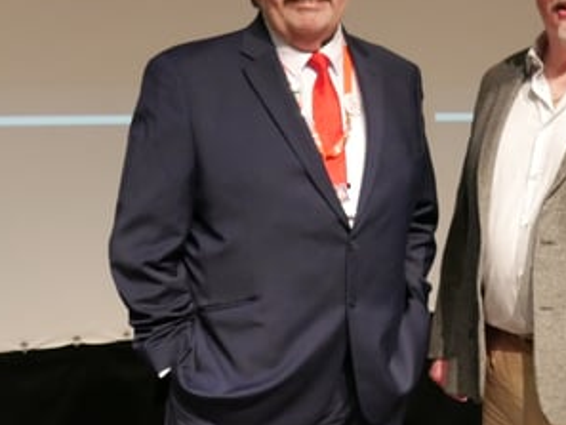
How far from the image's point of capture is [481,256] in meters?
2.12

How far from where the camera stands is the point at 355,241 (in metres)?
2.02

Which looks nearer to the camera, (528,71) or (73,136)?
(528,71)

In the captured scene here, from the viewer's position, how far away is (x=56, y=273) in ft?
11.0

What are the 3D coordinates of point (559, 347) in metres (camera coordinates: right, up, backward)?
(0.48, -0.23, -1.96)

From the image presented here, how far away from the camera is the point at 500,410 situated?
7.22 feet

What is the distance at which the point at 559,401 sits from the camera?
197 cm

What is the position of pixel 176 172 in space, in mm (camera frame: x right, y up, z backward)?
(-174, 65, -1984)

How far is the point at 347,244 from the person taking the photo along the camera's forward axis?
202 cm

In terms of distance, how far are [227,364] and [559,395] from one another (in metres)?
0.58

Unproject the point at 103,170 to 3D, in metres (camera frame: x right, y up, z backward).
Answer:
(-0.49, 0.11, -3.37)

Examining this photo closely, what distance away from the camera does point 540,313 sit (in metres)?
1.97

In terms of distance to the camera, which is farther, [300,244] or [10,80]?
[10,80]

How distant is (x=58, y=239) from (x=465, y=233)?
1.44m

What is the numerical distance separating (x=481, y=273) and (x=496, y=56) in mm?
1680

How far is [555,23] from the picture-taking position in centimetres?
199

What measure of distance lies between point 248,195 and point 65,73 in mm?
1459

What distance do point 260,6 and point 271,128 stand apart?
0.73 ft

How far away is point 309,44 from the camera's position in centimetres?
203

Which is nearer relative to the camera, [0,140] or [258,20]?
[258,20]

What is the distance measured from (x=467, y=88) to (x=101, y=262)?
4.10 ft
